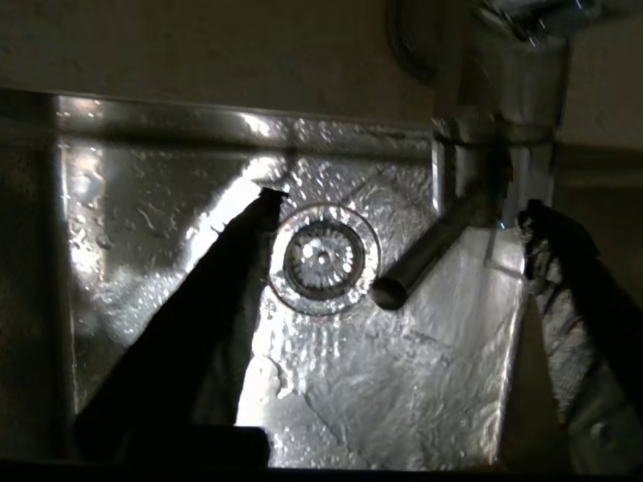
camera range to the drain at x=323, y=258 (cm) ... 43.7
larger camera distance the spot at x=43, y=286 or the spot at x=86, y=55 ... spot at x=43, y=286
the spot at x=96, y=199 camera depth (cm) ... 38.2
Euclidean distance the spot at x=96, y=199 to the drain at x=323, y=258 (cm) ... 20.6
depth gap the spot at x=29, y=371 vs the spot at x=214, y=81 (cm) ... 19.6
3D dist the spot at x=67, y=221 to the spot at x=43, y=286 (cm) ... 5.9
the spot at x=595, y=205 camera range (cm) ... 38.3
